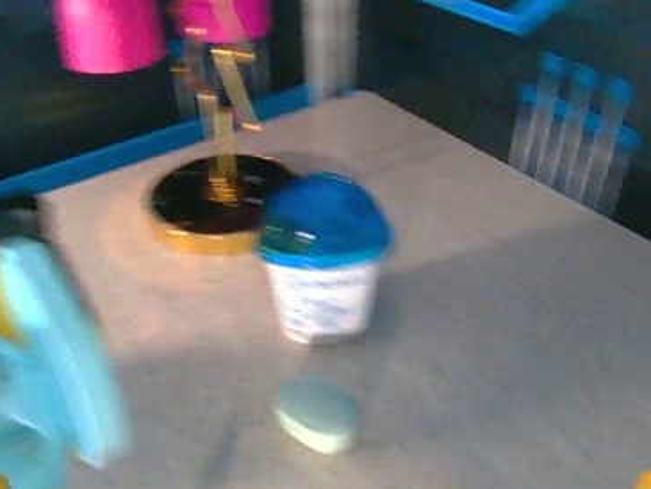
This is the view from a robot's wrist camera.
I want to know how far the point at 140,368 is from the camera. 52.7 cm
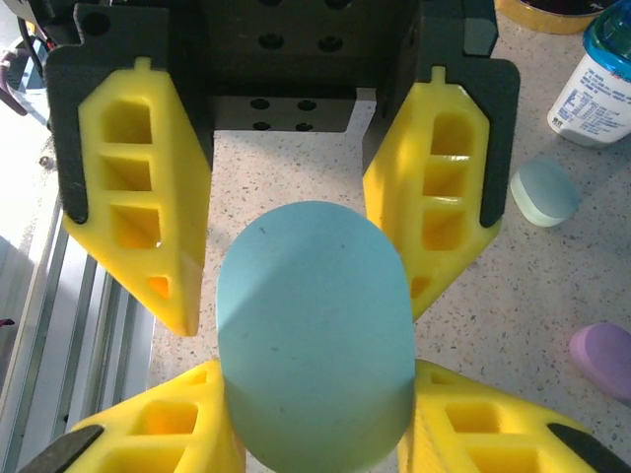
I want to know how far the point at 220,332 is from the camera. 7.9 cm
